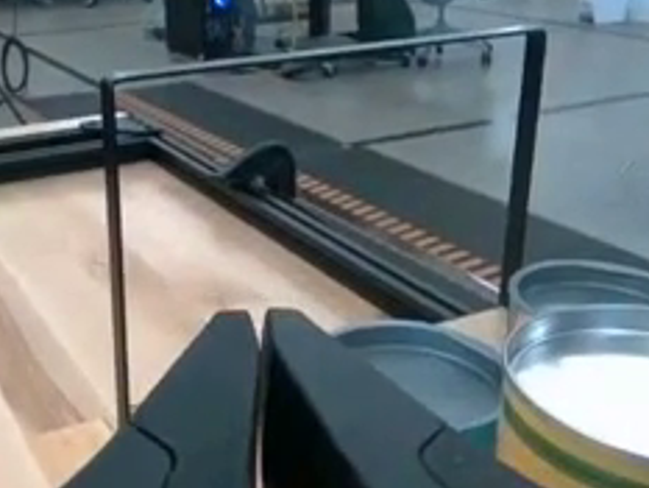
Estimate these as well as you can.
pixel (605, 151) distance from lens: 348.0 centimeters
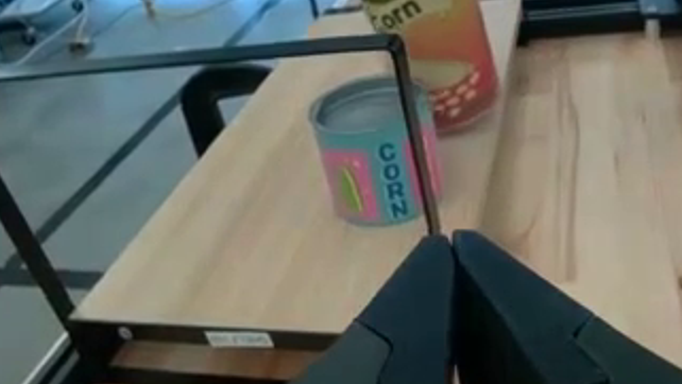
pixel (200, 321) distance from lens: 33.3 centimeters
